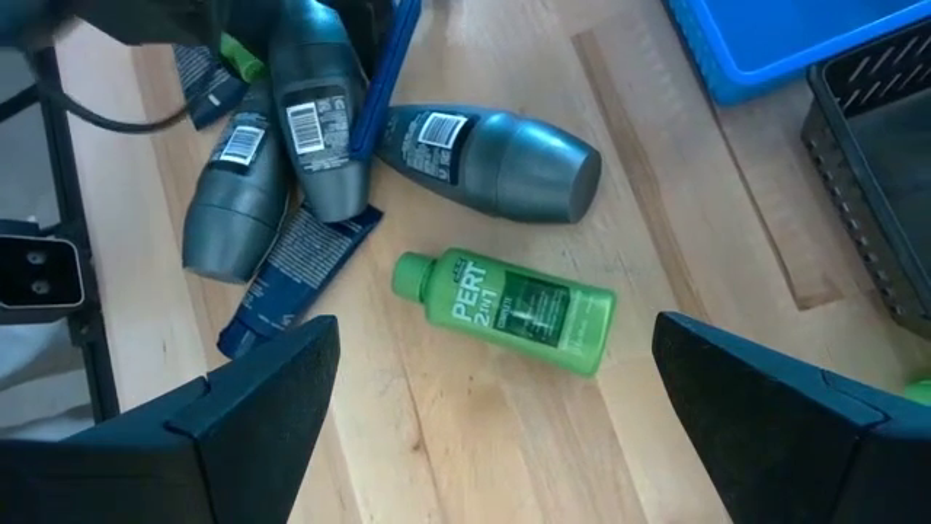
1. Toward the green bottle at [538, 313] in the image: is the grey bottle at [492, 159] moved up or down?
A: down B: up
A: down
2. Moving the grey bottle at [492, 159] toward the blue basket at [758, 41]: is that a move to the left or to the right in this view?
A: right B: left
A: right
3. To place the green bottle at [538, 313] at the blue basket at [758, 41], which direction across the image would it travel, left or right?
A: left B: right
B: right
